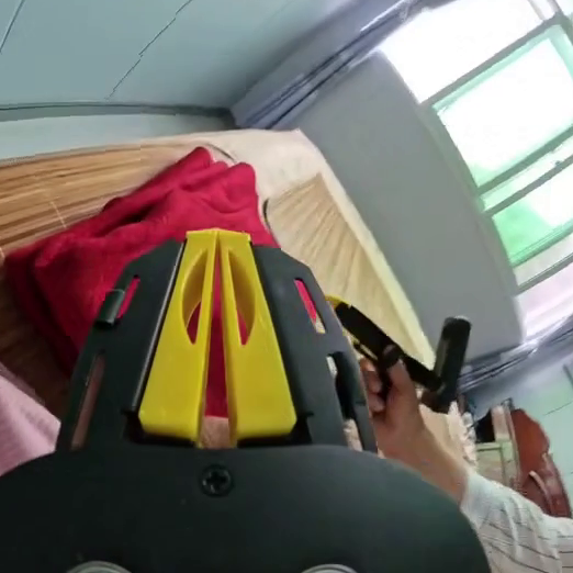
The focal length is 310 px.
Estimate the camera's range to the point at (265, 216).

Close to 75.0 centimetres.

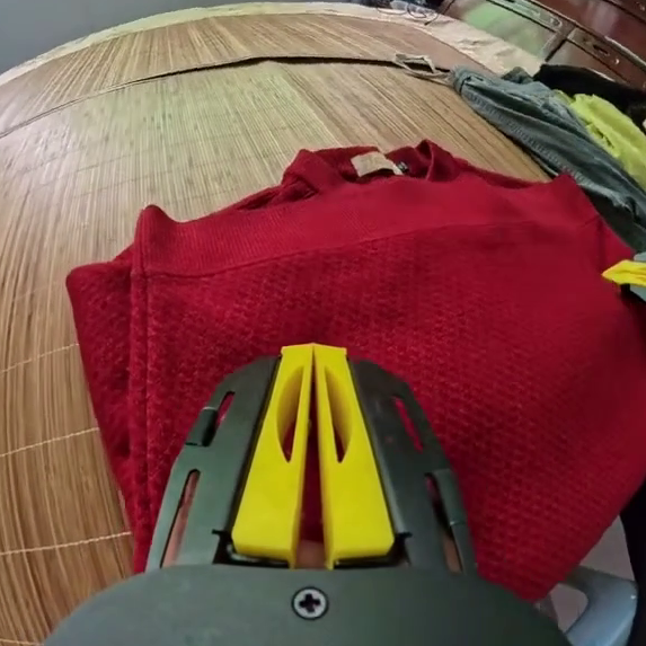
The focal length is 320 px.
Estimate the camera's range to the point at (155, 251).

Close to 21.9 centimetres.

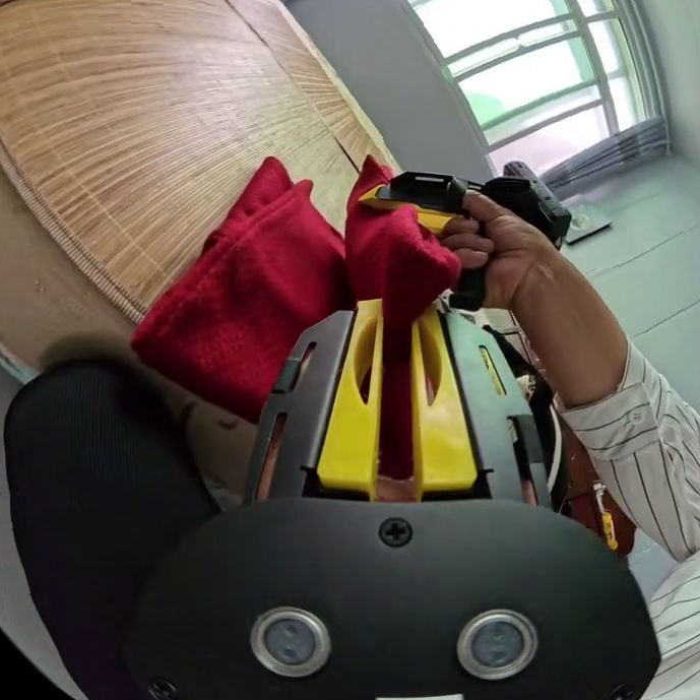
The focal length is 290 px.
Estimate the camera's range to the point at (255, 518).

Close to 5.5 centimetres.

